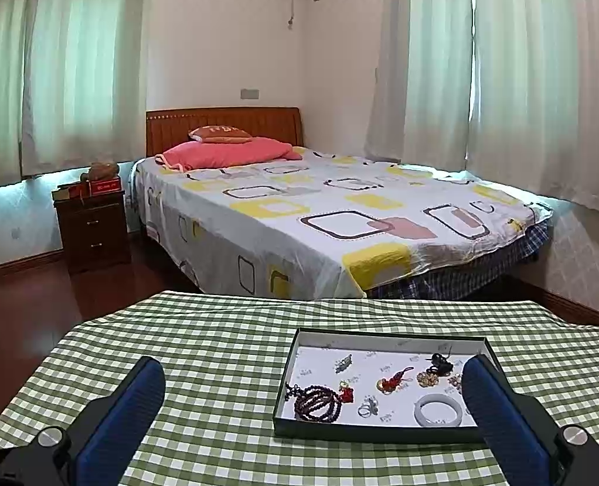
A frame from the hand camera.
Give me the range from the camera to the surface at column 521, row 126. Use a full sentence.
The surface at column 521, row 126 has a depth from the camera of 154.2 cm.
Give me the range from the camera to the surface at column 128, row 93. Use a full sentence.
The surface at column 128, row 93 has a depth from the camera of 211.3 cm.
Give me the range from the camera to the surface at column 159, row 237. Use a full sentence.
The surface at column 159, row 237 has a depth from the camera of 192.1 cm.
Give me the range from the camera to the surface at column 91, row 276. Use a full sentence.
The surface at column 91, row 276 has a depth from the camera of 197.1 cm.
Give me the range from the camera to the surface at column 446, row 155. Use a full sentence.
The surface at column 446, row 155 has a depth from the camera of 193.6 cm.
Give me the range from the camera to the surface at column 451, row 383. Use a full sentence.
The surface at column 451, row 383 has a depth from the camera of 49.7 cm.
